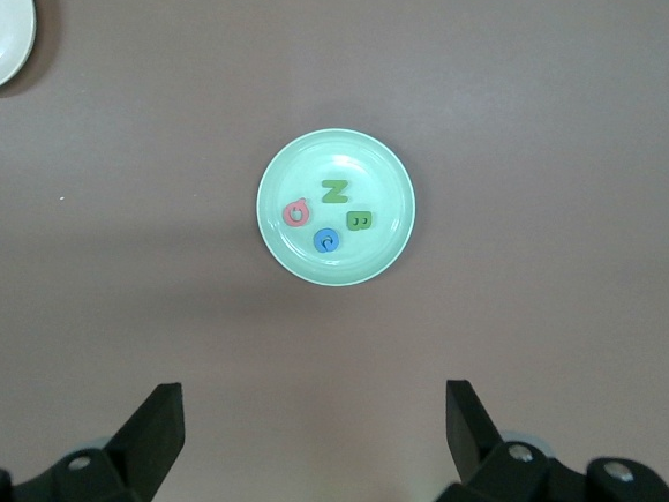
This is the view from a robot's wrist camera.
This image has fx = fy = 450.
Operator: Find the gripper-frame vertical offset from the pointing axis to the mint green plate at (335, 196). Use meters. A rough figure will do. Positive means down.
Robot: -0.05
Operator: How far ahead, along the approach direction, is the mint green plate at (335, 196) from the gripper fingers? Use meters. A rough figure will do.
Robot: 0.42
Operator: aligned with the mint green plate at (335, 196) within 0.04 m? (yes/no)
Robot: No
